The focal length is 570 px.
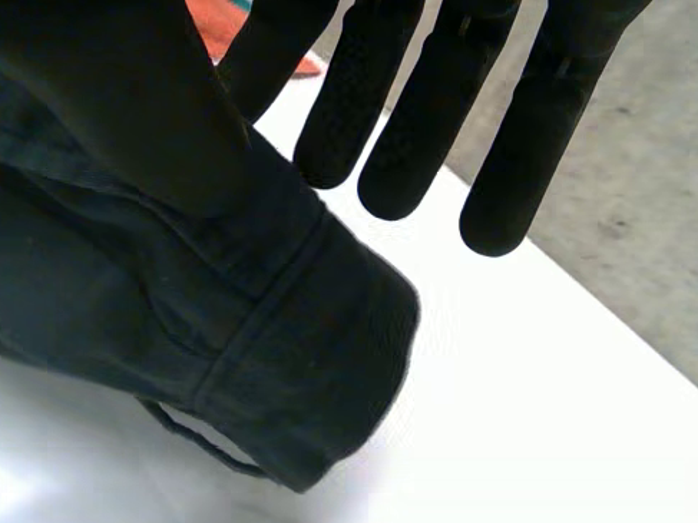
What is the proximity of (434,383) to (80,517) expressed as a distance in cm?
22.2

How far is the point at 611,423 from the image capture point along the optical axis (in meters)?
0.44

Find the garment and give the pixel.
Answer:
(79, 284)

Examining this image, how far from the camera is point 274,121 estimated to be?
1.728 ft

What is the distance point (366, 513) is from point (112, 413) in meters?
0.12

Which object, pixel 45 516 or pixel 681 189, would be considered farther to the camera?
pixel 681 189

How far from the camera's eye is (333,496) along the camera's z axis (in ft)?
0.85

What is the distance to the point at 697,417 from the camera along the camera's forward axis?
0.54 meters

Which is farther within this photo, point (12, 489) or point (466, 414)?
point (466, 414)

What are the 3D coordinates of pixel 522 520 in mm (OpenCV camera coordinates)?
(93, 139, 313)

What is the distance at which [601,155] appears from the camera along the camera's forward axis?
1.993 ft

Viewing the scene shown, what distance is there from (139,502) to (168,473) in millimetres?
17

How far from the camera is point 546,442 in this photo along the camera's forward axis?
377 mm

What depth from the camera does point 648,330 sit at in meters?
0.61

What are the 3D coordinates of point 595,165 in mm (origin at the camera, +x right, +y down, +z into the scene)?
(262, -103, 612)

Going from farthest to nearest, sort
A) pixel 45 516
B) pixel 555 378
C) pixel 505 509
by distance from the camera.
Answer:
pixel 555 378, pixel 505 509, pixel 45 516

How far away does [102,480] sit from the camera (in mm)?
208

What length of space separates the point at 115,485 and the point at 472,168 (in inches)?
22.52
